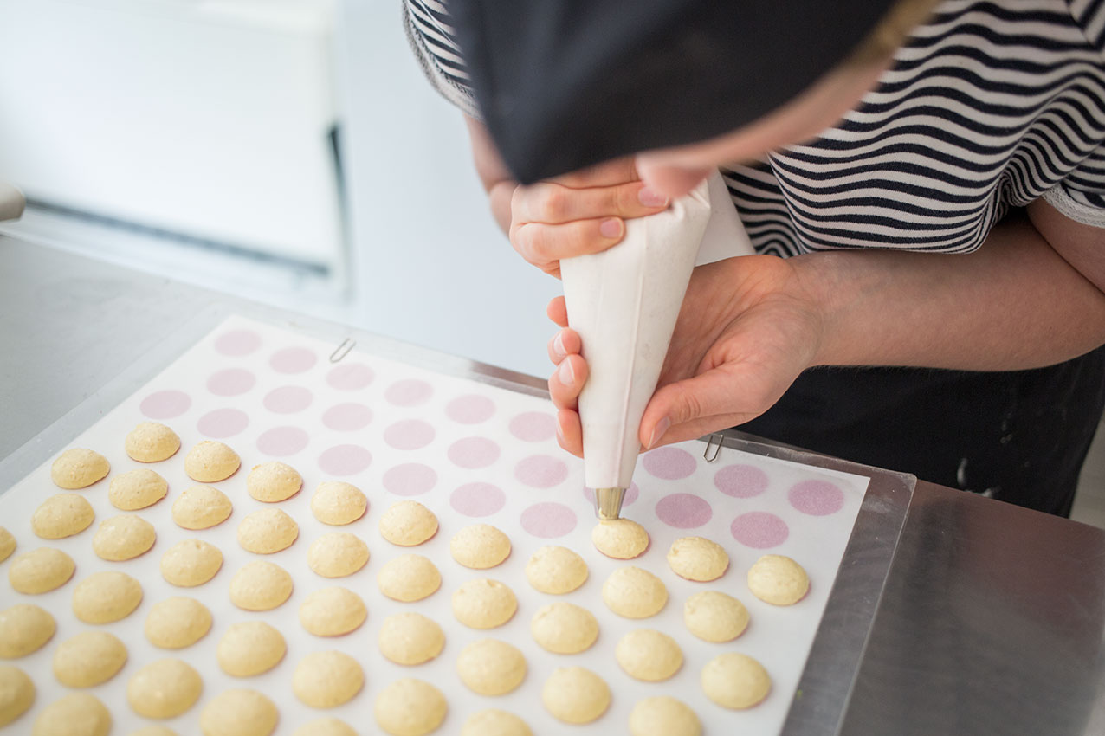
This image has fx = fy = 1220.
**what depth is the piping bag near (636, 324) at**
About 0.744m

